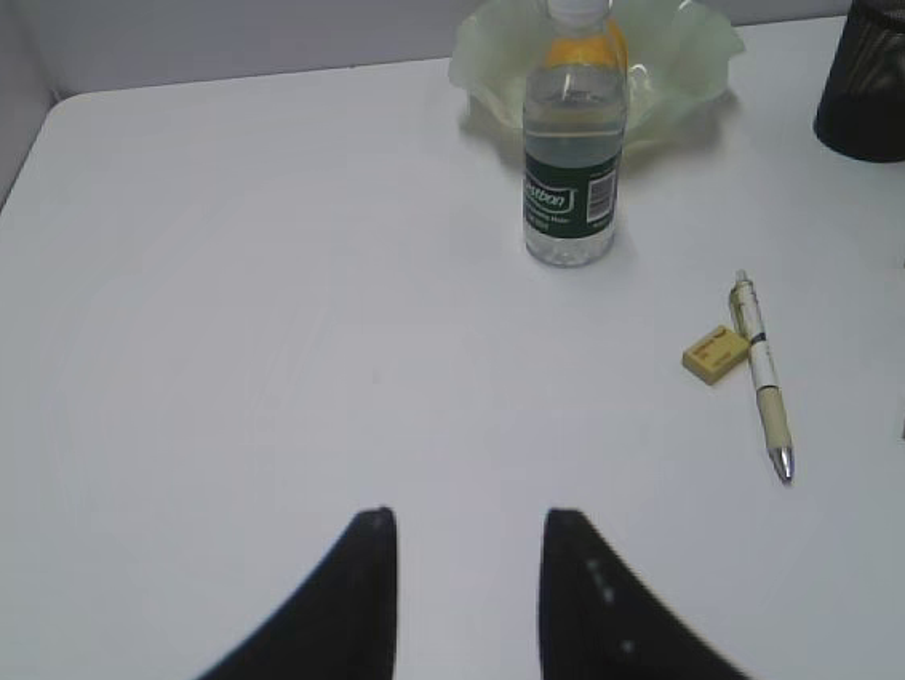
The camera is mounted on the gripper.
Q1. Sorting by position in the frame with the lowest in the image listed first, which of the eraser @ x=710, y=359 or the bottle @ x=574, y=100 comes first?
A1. the eraser

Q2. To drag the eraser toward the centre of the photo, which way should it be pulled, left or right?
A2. left

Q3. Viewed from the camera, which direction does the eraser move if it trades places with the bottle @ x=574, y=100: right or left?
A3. left

